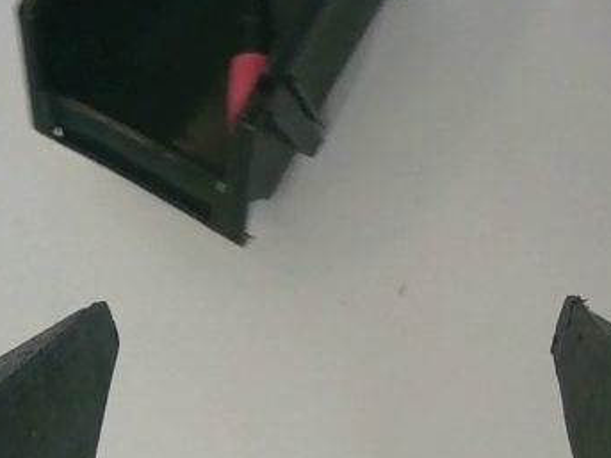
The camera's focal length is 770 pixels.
Query: distance from camera to the surface at (526, 188), in cm?
Result: 33
Query: Estimate the distance from the camera to the surface at (280, 426). [cm]
Result: 33
Query: From the surface at (537, 433), how far is the surface at (526, 188), in cm?
Result: 10
